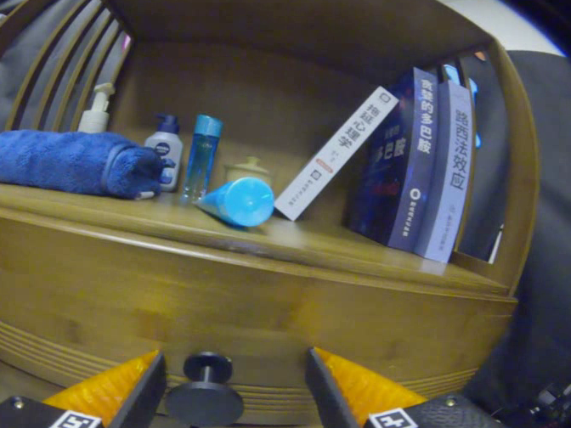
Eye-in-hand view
In camera coordinates, the point at x=275, y=138 has a depth of 48.4 cm.
The point at x=389, y=388 appears at a camera distance of 9.0 cm.
Relative to the camera, the point at x=352, y=346 sits at a depth of 14.1 cm.
The estimated distance from the point at x=275, y=138 to the point at x=410, y=267 is 38.4 cm.
The point at x=241, y=369 appears at a camera distance of 12.6 cm.
